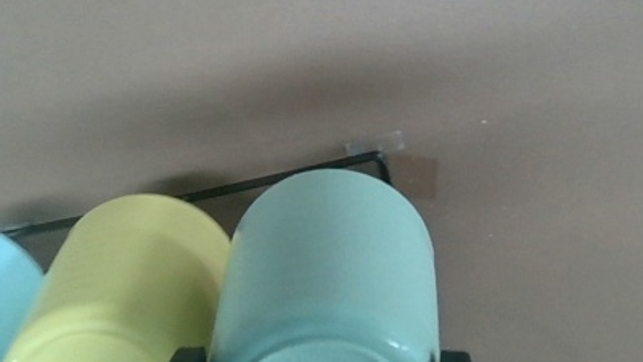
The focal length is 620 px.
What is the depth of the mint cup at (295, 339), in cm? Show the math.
True size ~ 5.5 cm
Opposite edges: (212, 335), (440, 346)
Size in pixels = sqrt((440 - 212)**2 + (346 - 335)**2) = 228 px
Depth = focal length * true size / size in pixels = 620 * 5.5 / 228 = 15.0 cm
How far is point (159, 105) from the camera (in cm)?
32.1
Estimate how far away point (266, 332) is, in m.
0.139
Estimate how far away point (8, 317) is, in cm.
23.0
